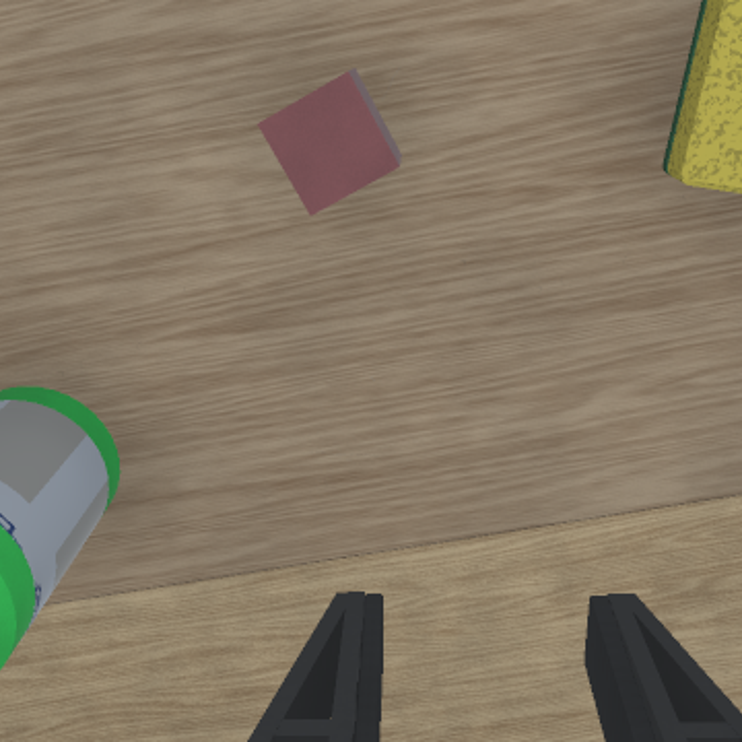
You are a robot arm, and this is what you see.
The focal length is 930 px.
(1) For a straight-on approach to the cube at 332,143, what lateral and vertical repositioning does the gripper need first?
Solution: left: 35 millimeters / up: 36 millimeters
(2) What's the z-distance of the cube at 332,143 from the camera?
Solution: 297 millimeters
